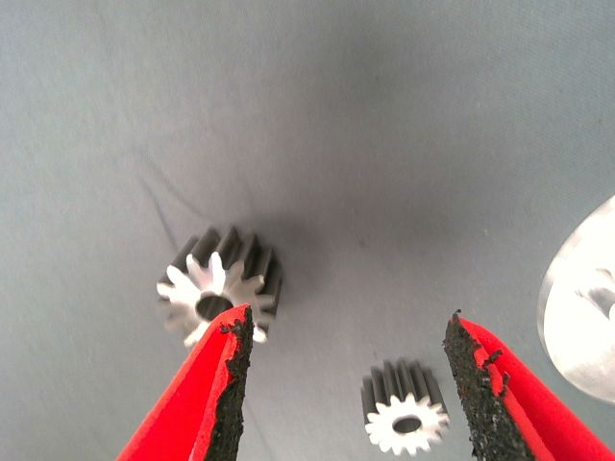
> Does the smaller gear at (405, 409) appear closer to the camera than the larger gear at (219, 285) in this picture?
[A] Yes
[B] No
[B] No
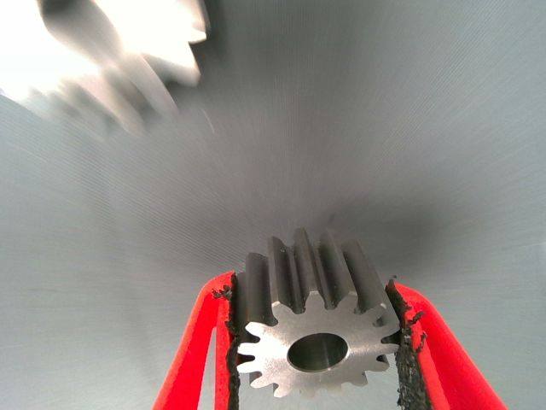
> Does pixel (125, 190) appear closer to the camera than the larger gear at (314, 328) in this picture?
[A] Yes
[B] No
[B] No
